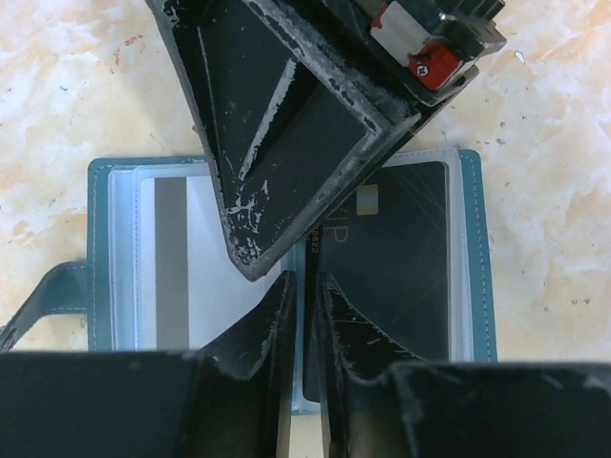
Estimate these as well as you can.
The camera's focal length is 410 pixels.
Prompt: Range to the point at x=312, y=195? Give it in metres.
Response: 0.102

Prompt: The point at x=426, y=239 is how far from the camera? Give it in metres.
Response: 0.158

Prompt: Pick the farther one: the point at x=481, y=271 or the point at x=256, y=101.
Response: point at x=481, y=271

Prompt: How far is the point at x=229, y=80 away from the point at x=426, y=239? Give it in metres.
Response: 0.095

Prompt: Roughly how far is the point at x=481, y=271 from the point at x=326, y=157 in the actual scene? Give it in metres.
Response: 0.100

